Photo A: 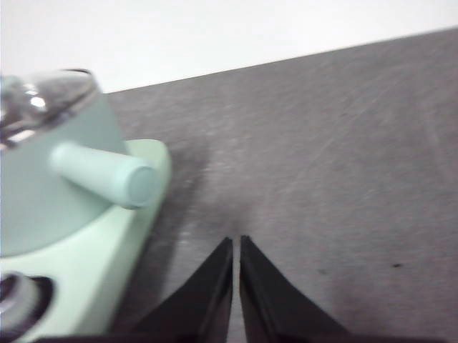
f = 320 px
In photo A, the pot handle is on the left.
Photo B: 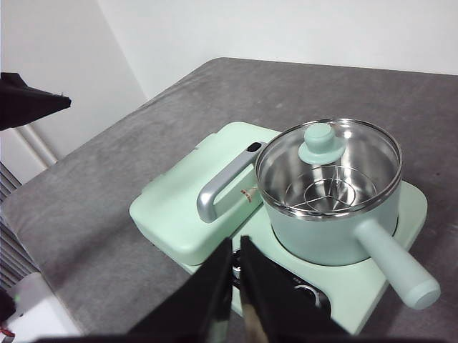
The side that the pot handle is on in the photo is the right.
